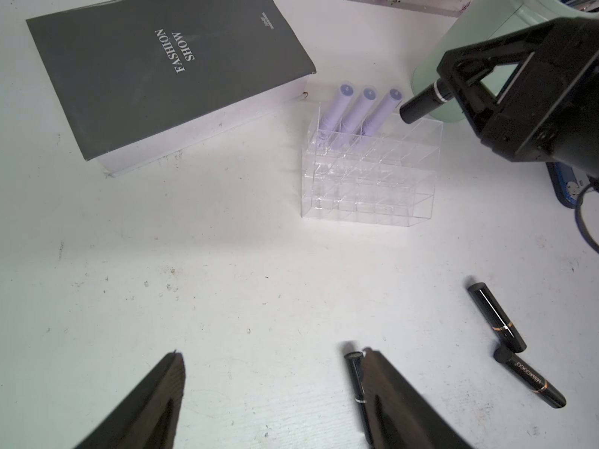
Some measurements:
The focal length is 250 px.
**What's the range from the camera to pixel [328, 283]?**
Approx. 294 millimetres

**What's the range from the camera to pixel [492, 285]?**
Approx. 355 millimetres

**What's the range from the camera to pixel [31, 298]?**
Approx. 211 millimetres

